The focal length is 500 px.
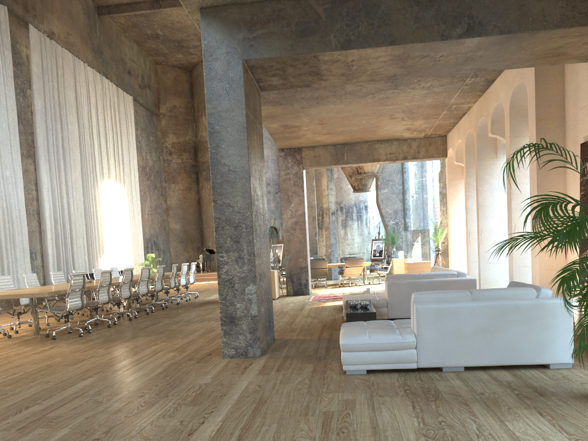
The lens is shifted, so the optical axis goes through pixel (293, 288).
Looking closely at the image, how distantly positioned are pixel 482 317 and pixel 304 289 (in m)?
8.96

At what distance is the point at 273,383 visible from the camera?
4512mm

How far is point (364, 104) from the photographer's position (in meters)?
9.47

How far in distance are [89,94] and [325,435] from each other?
19.8 meters

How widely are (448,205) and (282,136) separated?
456 cm

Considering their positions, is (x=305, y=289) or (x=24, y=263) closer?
(x=305, y=289)

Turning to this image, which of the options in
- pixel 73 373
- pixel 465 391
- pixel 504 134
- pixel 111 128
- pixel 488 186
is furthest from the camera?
pixel 111 128

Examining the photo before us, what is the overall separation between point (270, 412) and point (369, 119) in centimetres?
841

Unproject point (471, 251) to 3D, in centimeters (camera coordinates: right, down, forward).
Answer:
(387, -81, 1100)

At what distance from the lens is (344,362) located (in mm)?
4643

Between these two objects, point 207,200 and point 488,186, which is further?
point 207,200

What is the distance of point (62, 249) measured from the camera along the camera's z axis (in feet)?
55.4

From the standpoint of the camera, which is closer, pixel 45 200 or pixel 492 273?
pixel 492 273

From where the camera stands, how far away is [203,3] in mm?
5384

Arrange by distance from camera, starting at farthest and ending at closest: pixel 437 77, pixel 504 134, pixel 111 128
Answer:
pixel 111 128 > pixel 504 134 > pixel 437 77

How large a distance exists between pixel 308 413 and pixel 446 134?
10655mm

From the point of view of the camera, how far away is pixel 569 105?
262 inches

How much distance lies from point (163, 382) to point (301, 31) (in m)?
3.91

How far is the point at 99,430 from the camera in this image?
11.5 feet

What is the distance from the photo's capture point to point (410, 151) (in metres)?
12.8

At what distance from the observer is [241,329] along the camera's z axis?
570 centimetres

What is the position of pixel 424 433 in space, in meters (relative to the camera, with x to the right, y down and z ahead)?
(0.81, 0.89, 3.11)

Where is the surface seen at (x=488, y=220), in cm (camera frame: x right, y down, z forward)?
(386, -134, 999)
